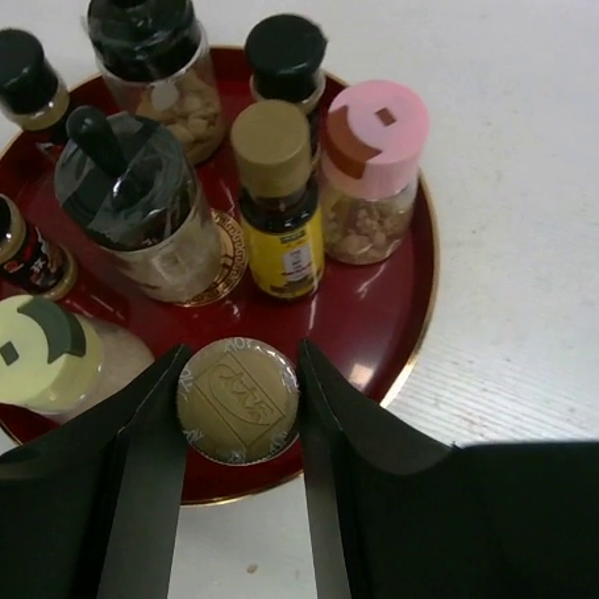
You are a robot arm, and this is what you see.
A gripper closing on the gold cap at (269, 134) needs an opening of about 27mm.
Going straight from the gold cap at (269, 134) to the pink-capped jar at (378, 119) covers 73mm.
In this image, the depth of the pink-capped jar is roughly 234mm.
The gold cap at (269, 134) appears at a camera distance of 186mm.
